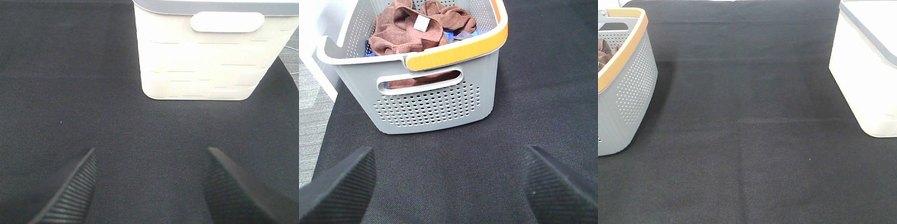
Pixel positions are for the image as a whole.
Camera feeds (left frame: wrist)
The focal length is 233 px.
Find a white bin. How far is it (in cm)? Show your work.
Position in the image: (201, 61)
Opposite edges: (138, 50), (281, 50)
Apparent span = 281 − 138 = 143 px
Physical span ≈ 21.3 cm
Distance = focal length × physical span / apparent span = 233 × 21.3 / 143 = 34.7 cm
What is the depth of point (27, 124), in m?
0.411
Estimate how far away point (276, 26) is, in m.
0.311
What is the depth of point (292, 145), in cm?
39.4
